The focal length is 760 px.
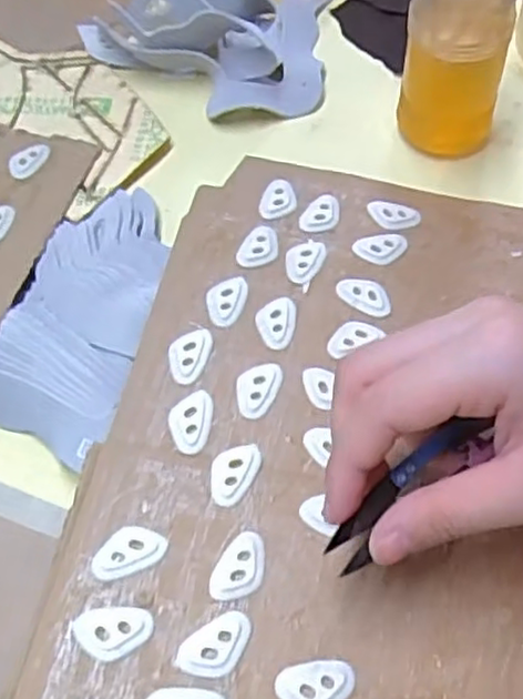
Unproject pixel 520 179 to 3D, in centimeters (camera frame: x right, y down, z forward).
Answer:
(13.5, -8.9, 38.7)

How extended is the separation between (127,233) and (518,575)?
23.2 centimetres

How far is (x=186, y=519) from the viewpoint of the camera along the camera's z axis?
0.284 m

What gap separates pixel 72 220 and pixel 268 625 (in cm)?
22.0

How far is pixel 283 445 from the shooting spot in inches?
11.86

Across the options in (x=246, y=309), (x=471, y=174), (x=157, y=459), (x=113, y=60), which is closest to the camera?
(x=157, y=459)

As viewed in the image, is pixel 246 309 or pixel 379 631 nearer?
pixel 379 631

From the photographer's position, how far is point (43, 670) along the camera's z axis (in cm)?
25.7

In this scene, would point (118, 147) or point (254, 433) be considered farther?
point (118, 147)

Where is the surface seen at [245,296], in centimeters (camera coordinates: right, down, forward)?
(-0.7, -2.3, 33.3)

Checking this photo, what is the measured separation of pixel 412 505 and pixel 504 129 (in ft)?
0.831

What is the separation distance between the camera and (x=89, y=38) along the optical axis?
45.5 cm

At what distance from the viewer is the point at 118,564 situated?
27.3cm

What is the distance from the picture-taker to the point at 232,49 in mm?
422

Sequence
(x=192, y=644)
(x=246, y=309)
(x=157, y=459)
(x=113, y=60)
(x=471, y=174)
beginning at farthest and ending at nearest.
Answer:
(x=113, y=60)
(x=471, y=174)
(x=246, y=309)
(x=157, y=459)
(x=192, y=644)

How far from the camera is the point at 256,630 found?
263 millimetres

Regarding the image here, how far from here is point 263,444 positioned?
30.1cm

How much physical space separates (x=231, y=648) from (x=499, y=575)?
0.100m

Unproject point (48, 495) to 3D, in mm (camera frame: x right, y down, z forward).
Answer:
(-88, 60, 326)

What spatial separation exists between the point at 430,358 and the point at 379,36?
0.942 feet

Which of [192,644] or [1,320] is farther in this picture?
[1,320]

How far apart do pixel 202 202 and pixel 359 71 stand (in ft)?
0.474

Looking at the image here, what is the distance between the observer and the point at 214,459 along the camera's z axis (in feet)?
0.975
